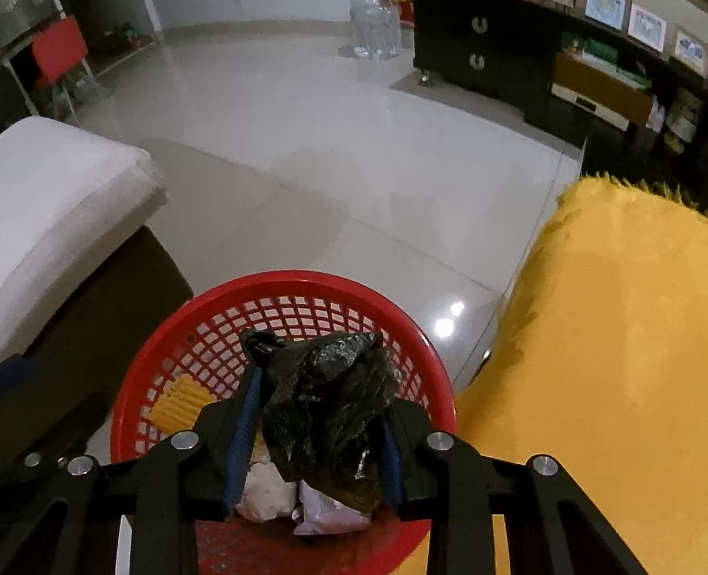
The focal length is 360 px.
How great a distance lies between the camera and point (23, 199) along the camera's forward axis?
304mm

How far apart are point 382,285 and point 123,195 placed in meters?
0.509

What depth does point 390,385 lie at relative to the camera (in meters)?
0.095

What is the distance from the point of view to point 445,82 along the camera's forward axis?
120.5 centimetres

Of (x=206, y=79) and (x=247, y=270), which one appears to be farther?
(x=206, y=79)

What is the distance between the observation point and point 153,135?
3.976 ft

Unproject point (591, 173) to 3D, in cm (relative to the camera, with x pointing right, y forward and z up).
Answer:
(25.8, 30.5, 12.0)

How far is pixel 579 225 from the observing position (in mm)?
264

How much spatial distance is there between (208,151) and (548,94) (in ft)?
3.814

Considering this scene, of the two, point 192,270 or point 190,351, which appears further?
point 192,270

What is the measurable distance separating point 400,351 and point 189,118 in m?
1.445

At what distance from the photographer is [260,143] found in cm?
104.5

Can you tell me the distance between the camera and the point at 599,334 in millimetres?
209

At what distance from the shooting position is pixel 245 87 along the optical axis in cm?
132.9

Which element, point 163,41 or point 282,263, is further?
point 163,41

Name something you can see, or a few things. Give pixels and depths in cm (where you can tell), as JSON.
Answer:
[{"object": "yellow cushion", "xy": [634, 371]}, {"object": "crumpled black bag", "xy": [328, 412], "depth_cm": 9.0}]

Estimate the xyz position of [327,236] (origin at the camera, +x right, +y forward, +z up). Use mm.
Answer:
(-59, 797, 114)

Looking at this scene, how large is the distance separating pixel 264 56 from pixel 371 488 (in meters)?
1.971
